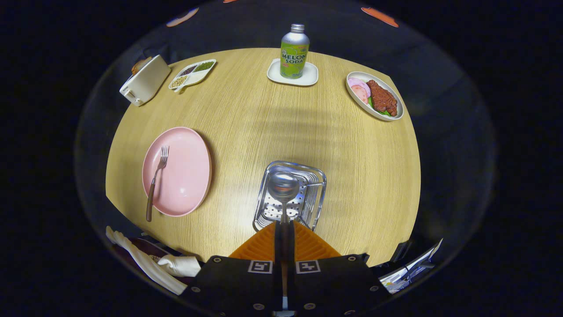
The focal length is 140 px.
Give a pixel on a white coaster, and its distance along the optical axis in inches.

column 309, row 75, 12.5 inches

At which pixel can you see a round wooden table, and how far away, in inches?

column 264, row 123, 11.2 inches

